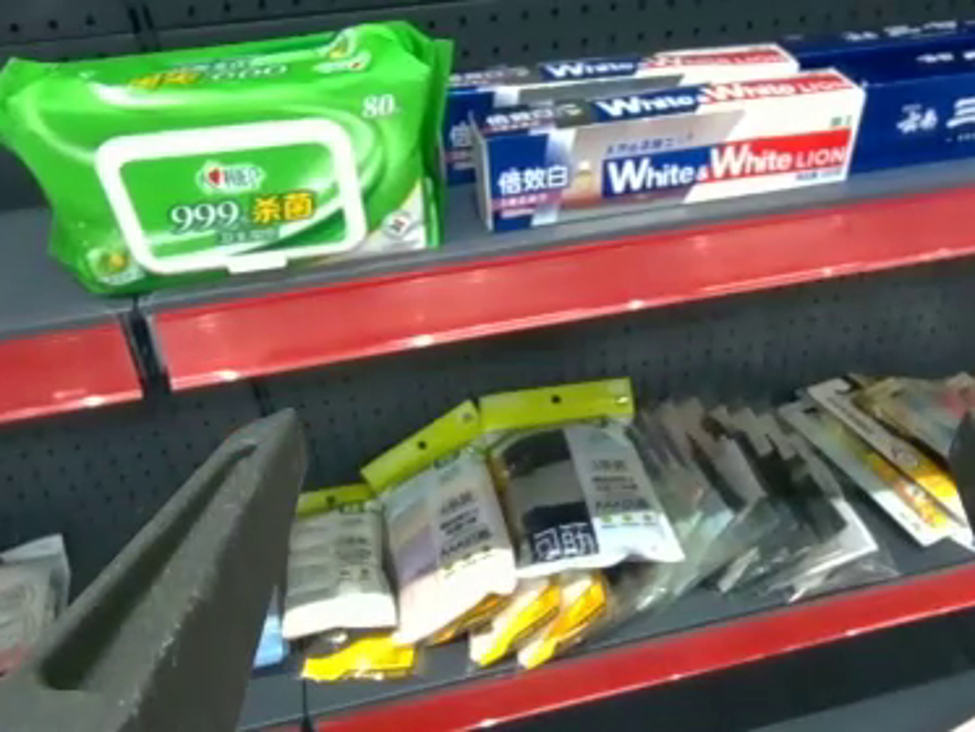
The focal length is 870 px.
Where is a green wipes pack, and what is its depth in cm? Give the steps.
Location: (220, 145)
Edges: (34, 180), (437, 139)
Span in pixels = sqrt((437 - 34)**2 + (180 - 139)**2) = 405 px
True span ~ 18.6 cm
Depth = focal length * true span / span in pixels = 870 * 18.6 / 405 = 40.0 cm
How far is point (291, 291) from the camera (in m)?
0.451
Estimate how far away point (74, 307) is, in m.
0.444
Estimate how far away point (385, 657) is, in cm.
75.2
